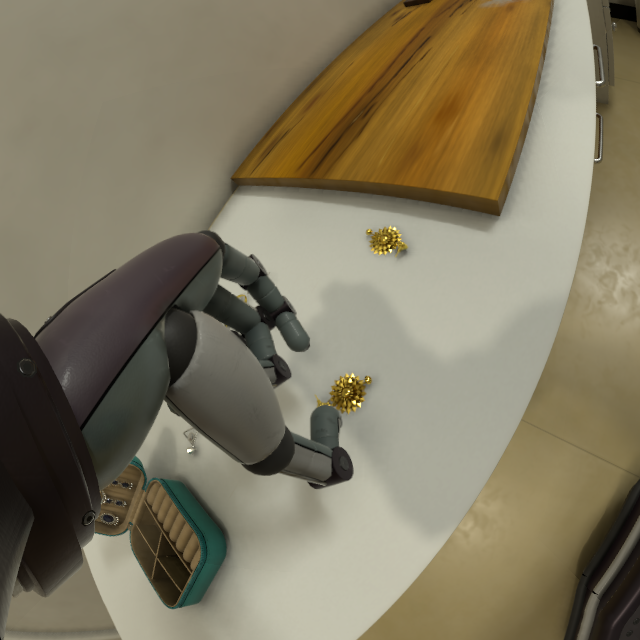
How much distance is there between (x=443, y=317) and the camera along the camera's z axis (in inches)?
7.60

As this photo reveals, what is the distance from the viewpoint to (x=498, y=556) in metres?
0.39

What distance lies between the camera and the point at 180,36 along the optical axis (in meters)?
0.27

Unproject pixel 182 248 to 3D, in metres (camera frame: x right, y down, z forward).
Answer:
(-0.045, -0.024, 0.098)

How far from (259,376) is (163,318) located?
0.03m

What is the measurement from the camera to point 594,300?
461 millimetres

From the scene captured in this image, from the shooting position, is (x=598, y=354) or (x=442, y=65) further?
(x=598, y=354)

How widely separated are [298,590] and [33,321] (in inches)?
15.54

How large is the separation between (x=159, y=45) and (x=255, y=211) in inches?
10.40

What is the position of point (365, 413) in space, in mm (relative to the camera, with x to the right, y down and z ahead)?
(29, 59, 196)

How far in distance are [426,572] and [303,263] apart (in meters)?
0.58

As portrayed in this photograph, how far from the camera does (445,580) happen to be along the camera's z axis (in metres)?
0.41

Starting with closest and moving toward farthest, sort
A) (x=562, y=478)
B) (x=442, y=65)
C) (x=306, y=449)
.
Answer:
(x=306, y=449)
(x=442, y=65)
(x=562, y=478)

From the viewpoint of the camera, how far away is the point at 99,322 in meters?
0.06

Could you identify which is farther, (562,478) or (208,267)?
(562,478)

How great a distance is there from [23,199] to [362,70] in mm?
465

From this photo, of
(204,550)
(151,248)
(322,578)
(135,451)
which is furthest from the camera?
(204,550)

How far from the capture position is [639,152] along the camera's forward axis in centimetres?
45.3

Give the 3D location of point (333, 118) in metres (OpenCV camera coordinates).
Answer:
(0.016, -0.241, 0.332)

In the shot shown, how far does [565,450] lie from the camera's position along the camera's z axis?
15.98 inches

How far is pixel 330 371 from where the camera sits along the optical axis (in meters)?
0.22

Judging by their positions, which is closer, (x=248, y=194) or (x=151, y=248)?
(x=151, y=248)

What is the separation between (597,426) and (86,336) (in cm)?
64.7
